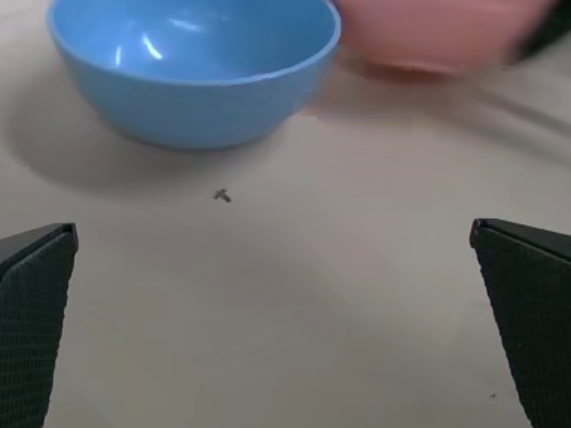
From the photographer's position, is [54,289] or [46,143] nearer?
[54,289]

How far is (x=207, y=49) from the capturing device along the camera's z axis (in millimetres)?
322

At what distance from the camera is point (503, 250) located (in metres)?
0.097

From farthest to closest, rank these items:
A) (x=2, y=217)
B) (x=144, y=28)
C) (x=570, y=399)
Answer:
(x=144, y=28) → (x=2, y=217) → (x=570, y=399)

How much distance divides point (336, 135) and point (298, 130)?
1.9 centimetres

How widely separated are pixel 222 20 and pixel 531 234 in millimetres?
269

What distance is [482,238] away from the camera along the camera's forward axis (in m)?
0.103

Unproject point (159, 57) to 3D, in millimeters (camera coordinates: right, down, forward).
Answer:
(-69, -87, 315)

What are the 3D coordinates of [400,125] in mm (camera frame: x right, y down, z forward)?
(58, -45, 306)

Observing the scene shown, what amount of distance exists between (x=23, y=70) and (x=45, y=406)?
0.917 ft

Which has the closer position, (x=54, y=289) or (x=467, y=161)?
(x=54, y=289)

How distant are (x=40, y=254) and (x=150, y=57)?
0.825 feet

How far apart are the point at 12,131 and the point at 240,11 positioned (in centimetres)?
13.9

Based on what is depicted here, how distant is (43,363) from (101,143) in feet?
0.669

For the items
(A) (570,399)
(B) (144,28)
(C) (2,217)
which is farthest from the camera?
(B) (144,28)

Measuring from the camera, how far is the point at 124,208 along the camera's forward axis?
0.793ft

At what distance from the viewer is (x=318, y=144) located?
286mm

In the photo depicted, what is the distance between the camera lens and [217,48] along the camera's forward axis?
0.321m

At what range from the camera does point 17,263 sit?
0.248 ft

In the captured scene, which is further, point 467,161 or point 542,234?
point 467,161

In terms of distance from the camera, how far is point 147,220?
23.8 cm

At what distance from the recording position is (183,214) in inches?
9.57

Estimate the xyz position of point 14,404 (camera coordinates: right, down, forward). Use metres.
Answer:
(-0.034, 0.024, 0.070)
